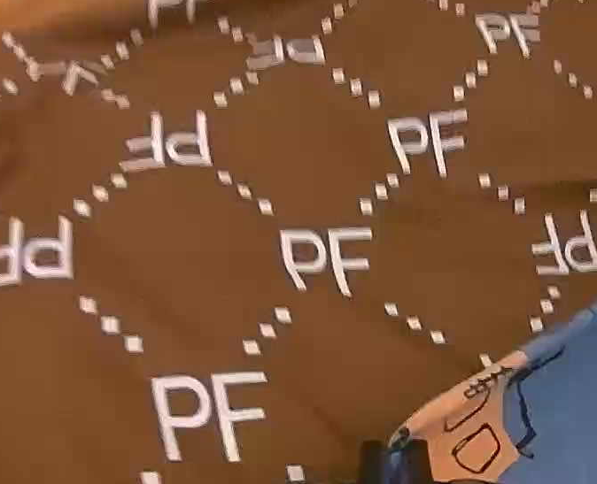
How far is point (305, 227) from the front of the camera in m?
0.228

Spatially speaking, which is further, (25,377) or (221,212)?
(221,212)

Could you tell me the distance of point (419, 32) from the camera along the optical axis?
0.925 feet

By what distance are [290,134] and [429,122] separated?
0.058 meters

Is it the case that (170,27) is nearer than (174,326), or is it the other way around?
(174,326)

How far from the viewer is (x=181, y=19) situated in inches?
11.10

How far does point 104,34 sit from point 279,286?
149mm

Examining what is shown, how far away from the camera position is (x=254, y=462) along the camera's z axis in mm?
170

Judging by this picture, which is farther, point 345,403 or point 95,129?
point 95,129

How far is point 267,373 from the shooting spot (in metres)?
0.189

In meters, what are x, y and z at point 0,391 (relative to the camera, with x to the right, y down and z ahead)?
(-0.080, 0.037, 0.158)

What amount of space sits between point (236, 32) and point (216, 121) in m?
0.056

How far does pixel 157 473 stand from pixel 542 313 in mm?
147

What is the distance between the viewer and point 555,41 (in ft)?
0.936

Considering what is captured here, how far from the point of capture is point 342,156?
24.9cm

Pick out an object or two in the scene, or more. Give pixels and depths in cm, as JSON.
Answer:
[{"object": "brown blanket", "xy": [206, 234], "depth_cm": 21.6}]

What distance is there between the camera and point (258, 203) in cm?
22.9

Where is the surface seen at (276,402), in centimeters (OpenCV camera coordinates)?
(-0.7, 4.5, 18.4)
